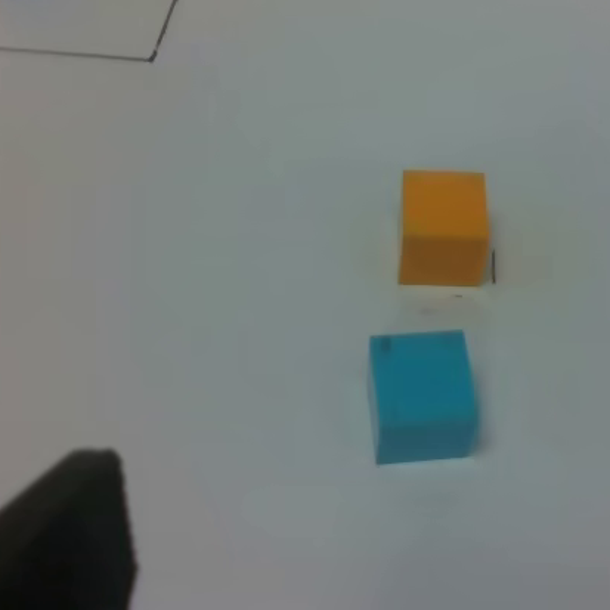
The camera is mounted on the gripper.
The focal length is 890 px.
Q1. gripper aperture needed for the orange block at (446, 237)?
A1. about 3.9 centimeters

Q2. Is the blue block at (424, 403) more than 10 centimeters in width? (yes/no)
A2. no

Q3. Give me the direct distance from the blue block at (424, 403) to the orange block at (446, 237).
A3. about 8.6 centimeters

